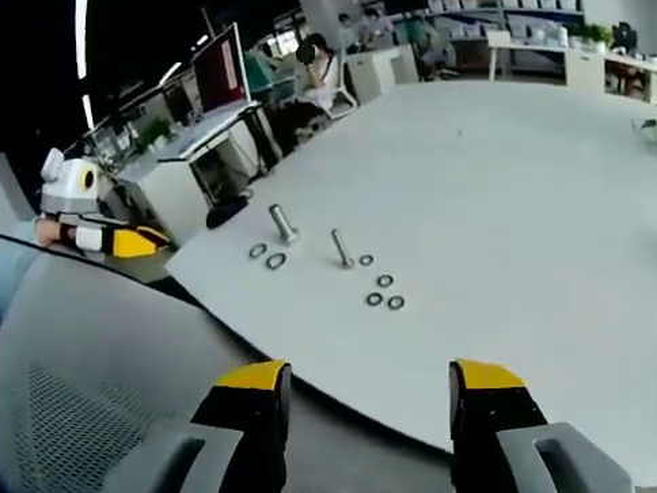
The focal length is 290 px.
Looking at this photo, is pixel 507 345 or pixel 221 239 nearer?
pixel 507 345

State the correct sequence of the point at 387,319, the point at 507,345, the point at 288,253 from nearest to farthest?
1. the point at 507,345
2. the point at 387,319
3. the point at 288,253

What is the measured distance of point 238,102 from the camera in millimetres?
712

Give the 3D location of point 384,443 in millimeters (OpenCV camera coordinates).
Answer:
(44, 172, 204)

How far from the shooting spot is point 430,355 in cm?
25.1

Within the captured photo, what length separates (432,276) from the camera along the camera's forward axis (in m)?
0.320

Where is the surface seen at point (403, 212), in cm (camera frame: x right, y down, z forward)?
(11.5, -5.2, 42.6)

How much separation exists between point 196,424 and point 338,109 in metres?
2.446

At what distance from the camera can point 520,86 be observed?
761mm

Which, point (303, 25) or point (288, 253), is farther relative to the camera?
point (303, 25)

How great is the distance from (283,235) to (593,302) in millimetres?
442

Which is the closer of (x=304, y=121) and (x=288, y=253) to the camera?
(x=288, y=253)

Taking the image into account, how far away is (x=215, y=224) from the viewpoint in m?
0.609

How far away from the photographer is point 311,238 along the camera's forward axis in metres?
0.457

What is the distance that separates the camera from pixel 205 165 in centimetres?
243.9

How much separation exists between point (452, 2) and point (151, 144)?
5340 millimetres

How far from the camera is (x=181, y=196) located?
2027mm

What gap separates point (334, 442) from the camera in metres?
0.219

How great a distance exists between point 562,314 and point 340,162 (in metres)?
0.548

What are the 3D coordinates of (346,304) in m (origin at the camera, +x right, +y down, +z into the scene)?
(0.021, 0.069, 0.335)

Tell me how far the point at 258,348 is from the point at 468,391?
0.298 meters

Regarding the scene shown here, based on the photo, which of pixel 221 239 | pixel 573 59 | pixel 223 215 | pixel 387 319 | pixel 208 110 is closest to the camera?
pixel 387 319

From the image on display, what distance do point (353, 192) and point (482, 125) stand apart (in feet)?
1.254
